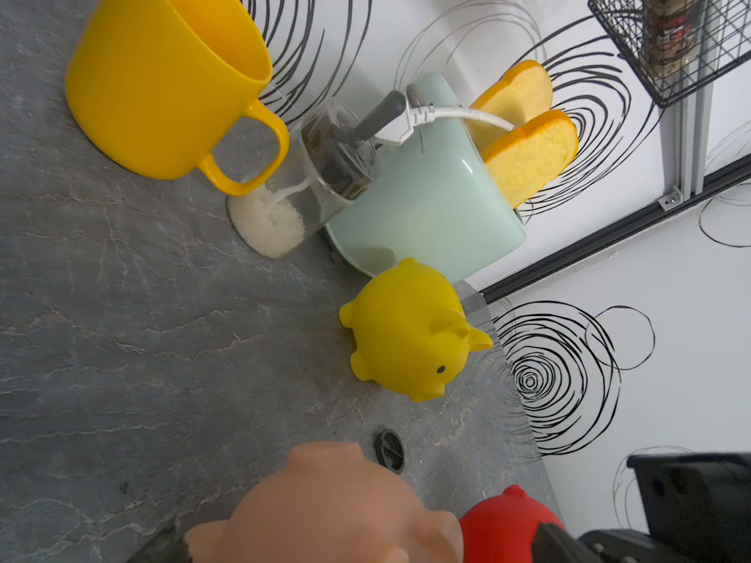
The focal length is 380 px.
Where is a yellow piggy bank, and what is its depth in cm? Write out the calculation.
Location: (416, 338)
Opposite edges: (360, 379), (455, 293)
Apparent size = √((455 − 360)² + (379 − 293)²) = 128 px
Actual size ≈ 11.1 cm
Depth = focal length × actual size ÷ apparent size = 380 × 11.1 ÷ 128 = 33.0 cm
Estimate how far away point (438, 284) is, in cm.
33.4
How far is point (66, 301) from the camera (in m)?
0.185
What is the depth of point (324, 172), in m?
0.260
